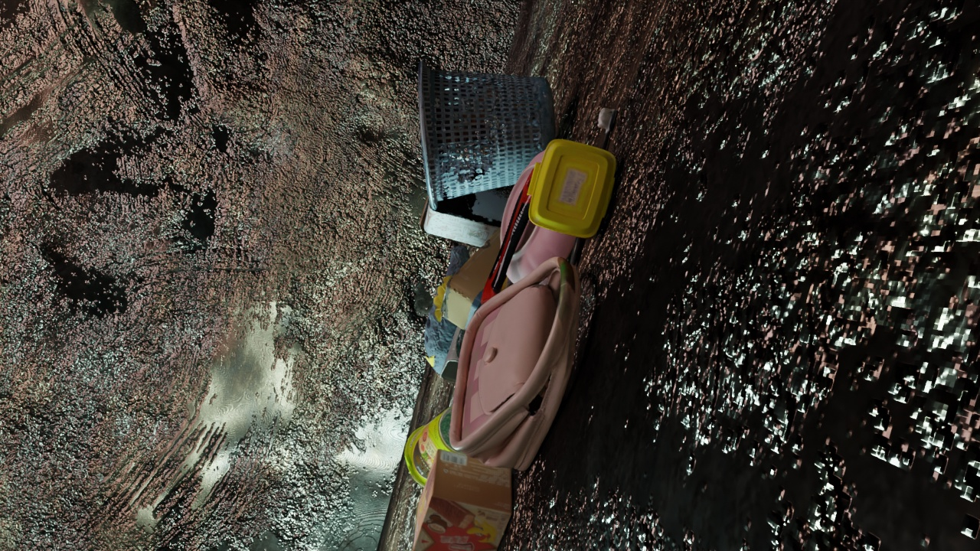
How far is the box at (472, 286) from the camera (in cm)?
102.9
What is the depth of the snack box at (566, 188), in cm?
72.8
